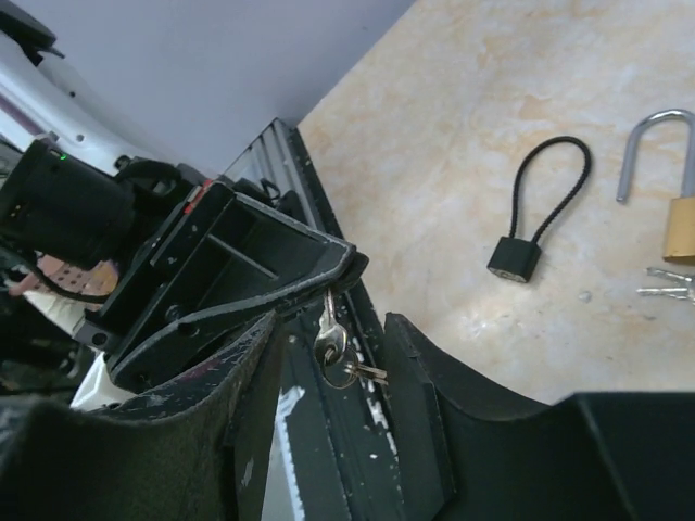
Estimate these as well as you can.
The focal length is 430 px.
If the goal is to move the gripper away from the brass padlock at <679, 244>, is the correct sideways direction left or right? left
Which way along the image's horizontal axis does the small silver key at <331, 339> need to go to meet the thin metal key at <684, 292>? Reply with left or right. right
What depth direction, closer to the camera or farther from it, takes the small silver key at <331, 339> to the thin metal key at <684, 292>? farther
